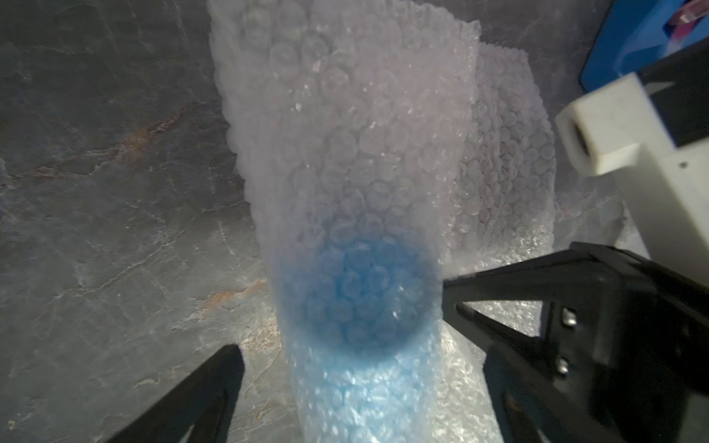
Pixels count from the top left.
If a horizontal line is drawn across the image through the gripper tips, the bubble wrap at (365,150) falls above it.
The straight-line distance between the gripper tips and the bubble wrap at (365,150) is 0.07 m.
